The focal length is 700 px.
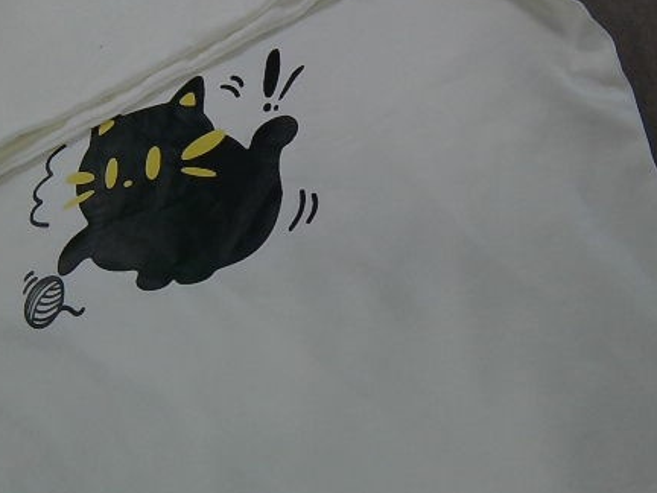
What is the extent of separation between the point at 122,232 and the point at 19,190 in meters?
0.096

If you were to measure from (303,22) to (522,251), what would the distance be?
0.582 feet

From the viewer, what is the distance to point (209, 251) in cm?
36.5

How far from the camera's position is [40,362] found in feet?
1.295

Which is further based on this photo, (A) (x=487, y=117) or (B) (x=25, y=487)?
(B) (x=25, y=487)

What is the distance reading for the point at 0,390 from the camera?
40.3 centimetres

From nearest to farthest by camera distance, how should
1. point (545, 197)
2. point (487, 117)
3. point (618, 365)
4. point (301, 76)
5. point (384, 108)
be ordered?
point (618, 365) < point (545, 197) < point (487, 117) < point (384, 108) < point (301, 76)

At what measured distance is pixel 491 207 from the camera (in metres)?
0.305

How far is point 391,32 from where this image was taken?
352 millimetres

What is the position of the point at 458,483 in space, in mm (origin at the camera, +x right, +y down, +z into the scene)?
(52, 95, 281)

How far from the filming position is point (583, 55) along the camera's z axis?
30.5cm

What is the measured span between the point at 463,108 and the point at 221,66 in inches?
5.81

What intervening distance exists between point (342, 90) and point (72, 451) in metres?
0.233

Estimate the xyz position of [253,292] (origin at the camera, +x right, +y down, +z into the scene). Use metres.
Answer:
(-0.037, 0.023, 0.346)

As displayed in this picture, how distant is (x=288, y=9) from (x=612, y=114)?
18.1cm

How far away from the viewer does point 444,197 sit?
0.315 metres

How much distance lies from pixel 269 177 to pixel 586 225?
15.8 centimetres

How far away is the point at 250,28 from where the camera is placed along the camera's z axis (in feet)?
1.274

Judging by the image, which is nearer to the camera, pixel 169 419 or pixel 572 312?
pixel 572 312

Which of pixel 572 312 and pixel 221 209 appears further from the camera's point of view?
pixel 221 209

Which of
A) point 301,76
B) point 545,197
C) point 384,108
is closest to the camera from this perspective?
point 545,197

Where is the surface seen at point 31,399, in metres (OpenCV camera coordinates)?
(-0.163, 0.084, 0.391)

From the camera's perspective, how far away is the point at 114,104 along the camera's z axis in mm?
419
